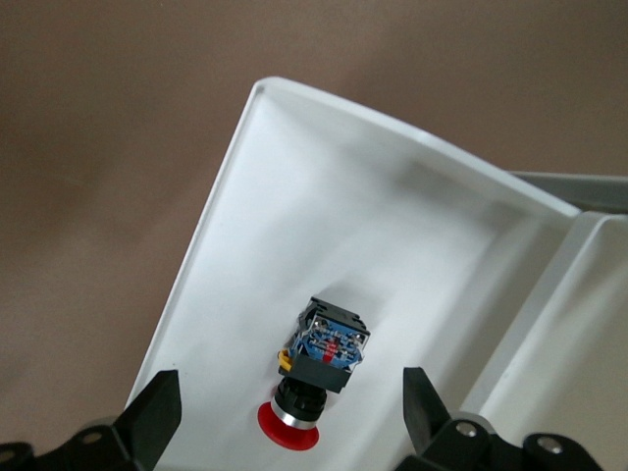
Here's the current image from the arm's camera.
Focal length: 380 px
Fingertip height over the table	0.216 m
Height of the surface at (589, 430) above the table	0.242 m
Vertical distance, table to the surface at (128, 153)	0.000 m
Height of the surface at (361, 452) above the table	0.151 m
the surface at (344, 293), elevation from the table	0.148 m
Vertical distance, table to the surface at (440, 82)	0.000 m
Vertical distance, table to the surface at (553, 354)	0.224 m
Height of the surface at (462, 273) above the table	0.151 m
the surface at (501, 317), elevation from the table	0.180 m
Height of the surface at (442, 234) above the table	0.151 m
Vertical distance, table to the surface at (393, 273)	0.148 m
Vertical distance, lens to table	0.362 m
